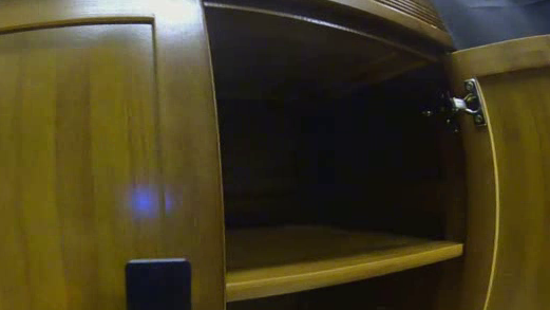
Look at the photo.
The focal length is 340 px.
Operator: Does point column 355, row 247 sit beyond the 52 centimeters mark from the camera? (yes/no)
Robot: No.
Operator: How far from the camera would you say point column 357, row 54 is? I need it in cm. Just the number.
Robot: 32.2
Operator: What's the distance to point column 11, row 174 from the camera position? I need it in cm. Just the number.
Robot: 12.9
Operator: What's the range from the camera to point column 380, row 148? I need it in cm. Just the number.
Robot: 41.1
